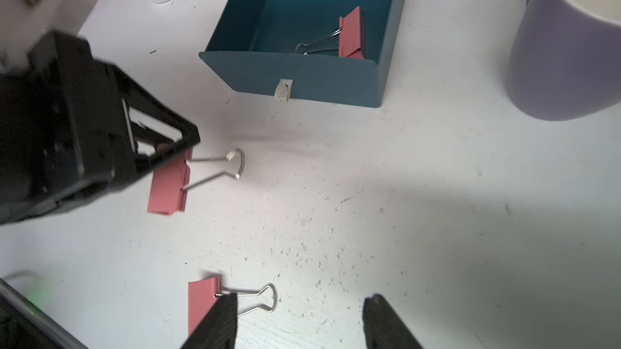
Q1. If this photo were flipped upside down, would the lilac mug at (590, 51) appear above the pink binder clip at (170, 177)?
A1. no

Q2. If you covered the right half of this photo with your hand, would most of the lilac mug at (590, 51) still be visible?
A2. no

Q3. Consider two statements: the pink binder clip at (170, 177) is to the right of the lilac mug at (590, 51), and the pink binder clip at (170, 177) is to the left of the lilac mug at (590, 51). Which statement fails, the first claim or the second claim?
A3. the first claim

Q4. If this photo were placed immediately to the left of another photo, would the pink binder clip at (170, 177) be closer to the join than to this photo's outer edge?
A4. no

